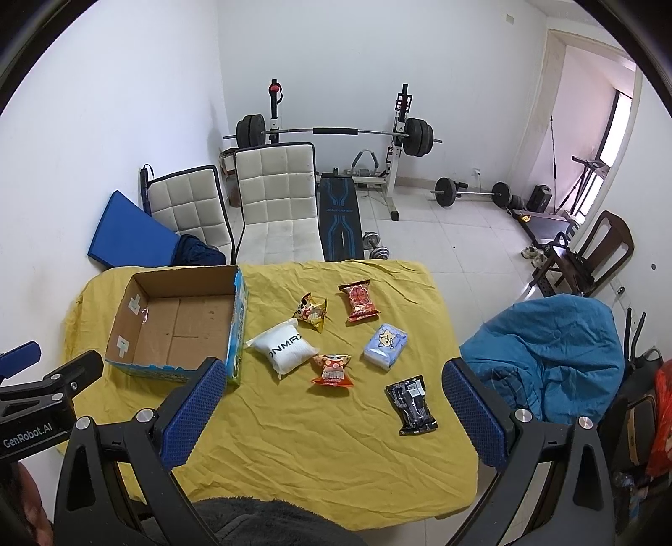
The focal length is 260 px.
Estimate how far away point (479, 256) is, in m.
1.848
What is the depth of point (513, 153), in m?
2.009
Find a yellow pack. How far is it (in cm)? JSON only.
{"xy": [313, 312], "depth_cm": 58.8}
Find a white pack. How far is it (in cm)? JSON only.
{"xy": [286, 347], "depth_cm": 51.2}
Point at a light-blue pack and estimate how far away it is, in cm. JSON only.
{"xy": [385, 345], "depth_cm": 53.9}
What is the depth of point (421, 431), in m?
0.438
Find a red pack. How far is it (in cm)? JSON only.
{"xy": [360, 301], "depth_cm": 61.5}
